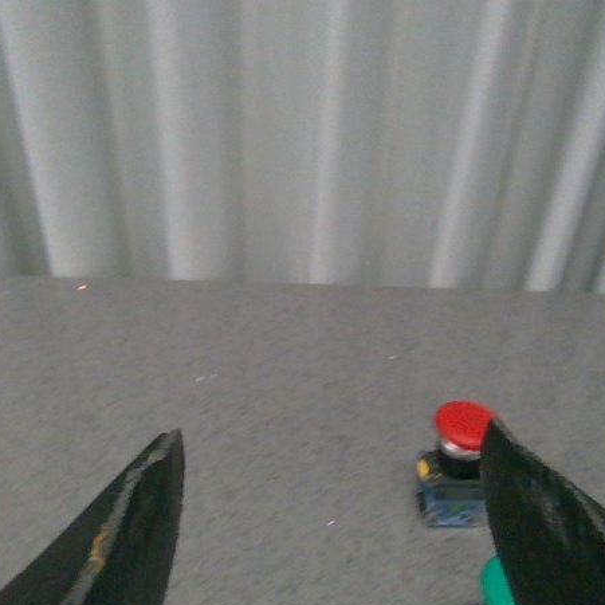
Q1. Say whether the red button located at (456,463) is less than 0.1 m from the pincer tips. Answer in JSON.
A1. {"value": false}

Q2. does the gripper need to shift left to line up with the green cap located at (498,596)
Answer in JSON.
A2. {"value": false}

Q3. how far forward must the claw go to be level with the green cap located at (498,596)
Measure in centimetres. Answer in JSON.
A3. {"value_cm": 4.9}

